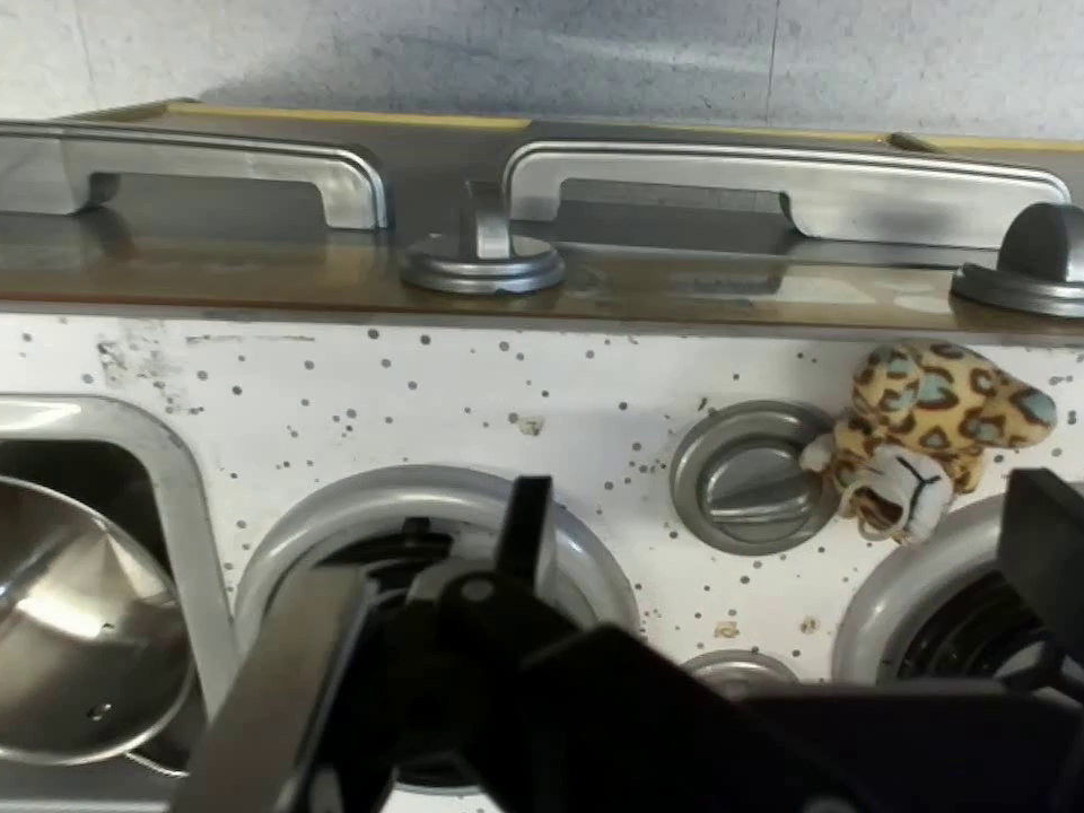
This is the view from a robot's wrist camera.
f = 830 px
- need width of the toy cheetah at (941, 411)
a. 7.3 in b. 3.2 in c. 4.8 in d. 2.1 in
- d.
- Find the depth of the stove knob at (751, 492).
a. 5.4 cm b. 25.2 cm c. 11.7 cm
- b.
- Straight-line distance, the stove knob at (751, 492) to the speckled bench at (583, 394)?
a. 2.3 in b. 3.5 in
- a.
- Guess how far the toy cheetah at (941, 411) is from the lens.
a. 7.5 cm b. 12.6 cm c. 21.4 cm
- c.
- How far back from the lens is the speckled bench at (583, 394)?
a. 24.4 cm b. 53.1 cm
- a.
